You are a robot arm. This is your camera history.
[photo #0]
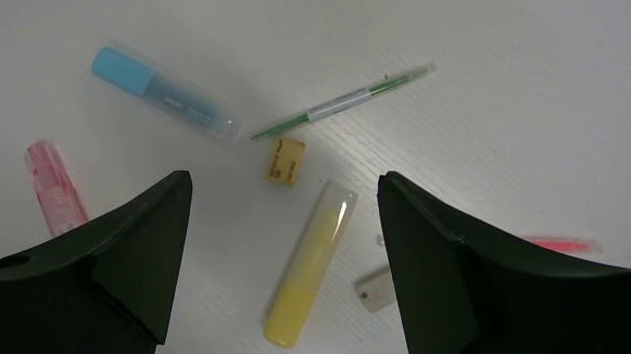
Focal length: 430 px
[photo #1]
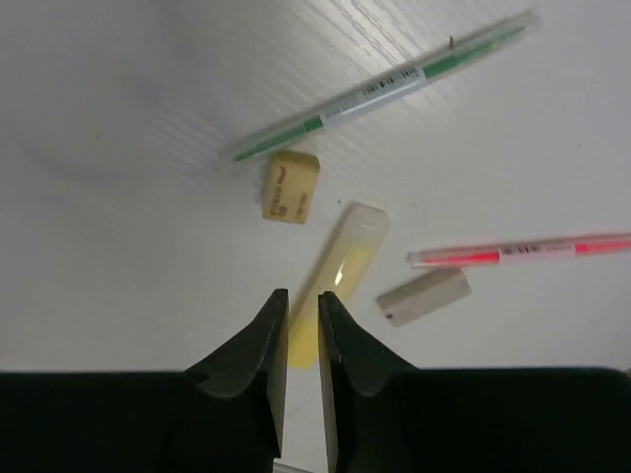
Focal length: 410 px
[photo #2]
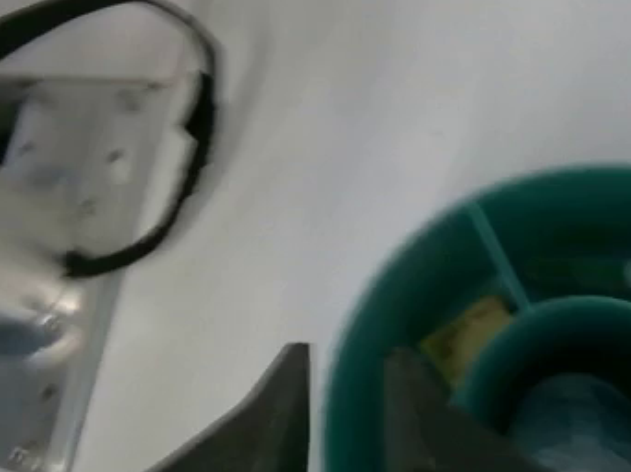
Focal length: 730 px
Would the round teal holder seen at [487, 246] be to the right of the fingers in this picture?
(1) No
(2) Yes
(2)
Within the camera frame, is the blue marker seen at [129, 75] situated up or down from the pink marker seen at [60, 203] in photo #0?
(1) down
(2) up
(2)
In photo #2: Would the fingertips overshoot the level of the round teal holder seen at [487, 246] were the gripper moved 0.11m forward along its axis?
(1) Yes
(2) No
(1)
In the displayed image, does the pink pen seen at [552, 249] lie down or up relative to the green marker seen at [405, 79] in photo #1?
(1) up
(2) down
(2)
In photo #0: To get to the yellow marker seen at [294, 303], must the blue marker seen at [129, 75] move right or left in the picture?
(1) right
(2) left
(1)
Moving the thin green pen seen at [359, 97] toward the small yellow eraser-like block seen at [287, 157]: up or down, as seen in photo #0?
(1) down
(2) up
(1)
